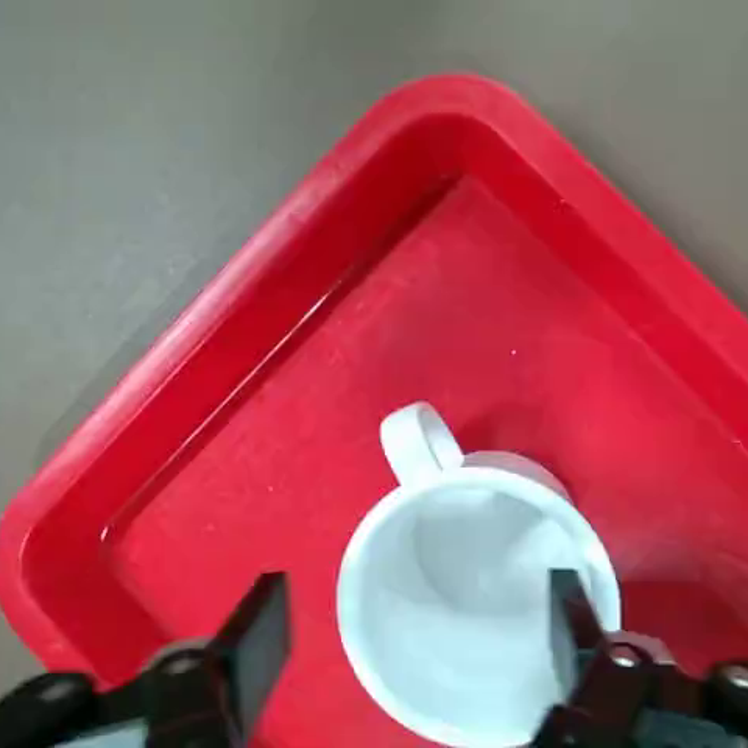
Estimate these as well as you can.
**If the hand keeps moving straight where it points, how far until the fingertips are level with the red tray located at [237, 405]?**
The red tray located at [237, 405]: 3.5 in.

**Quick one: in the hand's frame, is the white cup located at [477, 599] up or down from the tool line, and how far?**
The gripper should go 1.0 in down.

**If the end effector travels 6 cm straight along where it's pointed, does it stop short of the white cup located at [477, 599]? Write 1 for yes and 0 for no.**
0

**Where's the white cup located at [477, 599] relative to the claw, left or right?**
My answer: right.

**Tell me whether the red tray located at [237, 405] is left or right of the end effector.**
Left for the red tray located at [237, 405].

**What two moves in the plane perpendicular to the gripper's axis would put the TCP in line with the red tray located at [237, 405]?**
It's 3.1 in left and 1.3 in up in the gripper's frame.

